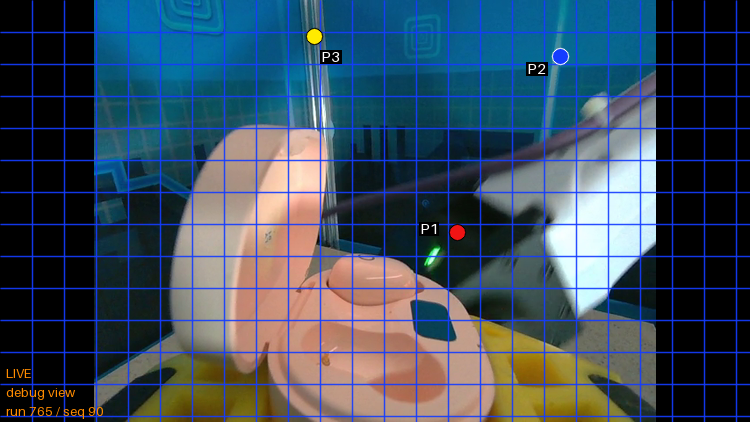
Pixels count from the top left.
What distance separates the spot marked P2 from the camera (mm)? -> approximately 565 mm
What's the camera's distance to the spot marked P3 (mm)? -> approximately 759 mm
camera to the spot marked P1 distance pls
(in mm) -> approximately 144 mm
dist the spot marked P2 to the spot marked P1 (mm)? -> approximately 568 mm
